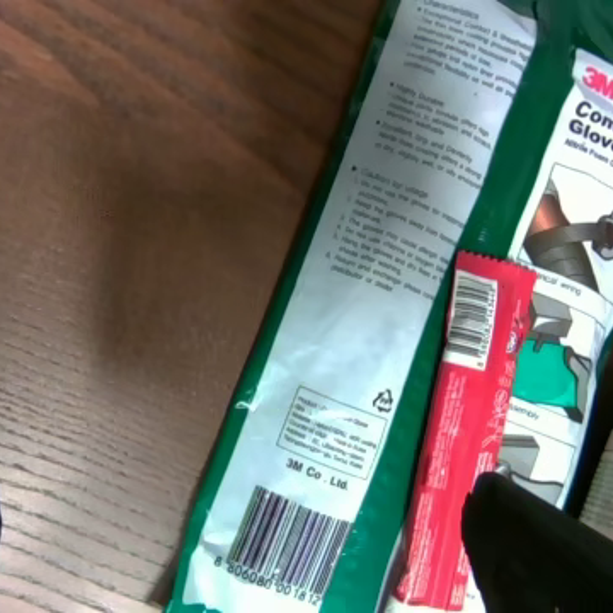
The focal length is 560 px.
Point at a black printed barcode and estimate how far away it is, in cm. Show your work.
Position in the image: (288, 542)
Edge pixels: (241, 525), (336, 562)
Size in the image = √((336 − 241)² + (562 − 525)²) = 102 px
Actual size ≈ 3.6 cm
Distance from the camera = focal length × actual size ÷ size in the image = 560 × 3.6 ÷ 102 = 19.8 cm
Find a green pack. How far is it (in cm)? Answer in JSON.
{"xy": [527, 108], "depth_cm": 20.0}
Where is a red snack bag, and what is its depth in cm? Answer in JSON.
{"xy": [492, 283], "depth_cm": 19.6}
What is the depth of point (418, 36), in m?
0.198
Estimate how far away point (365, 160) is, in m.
0.195
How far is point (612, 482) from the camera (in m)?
0.194
